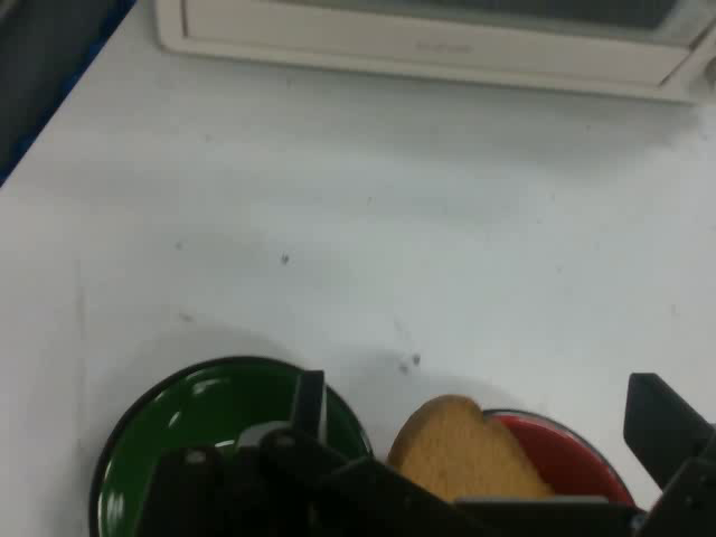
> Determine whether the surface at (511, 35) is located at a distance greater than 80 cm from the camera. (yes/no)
no
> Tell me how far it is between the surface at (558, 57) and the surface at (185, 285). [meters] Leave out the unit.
0.342
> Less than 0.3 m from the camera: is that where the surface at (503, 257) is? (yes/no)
no
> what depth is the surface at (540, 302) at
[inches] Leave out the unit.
19.8
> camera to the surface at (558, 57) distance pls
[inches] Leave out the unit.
21.5
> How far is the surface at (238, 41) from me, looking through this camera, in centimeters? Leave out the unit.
51.6
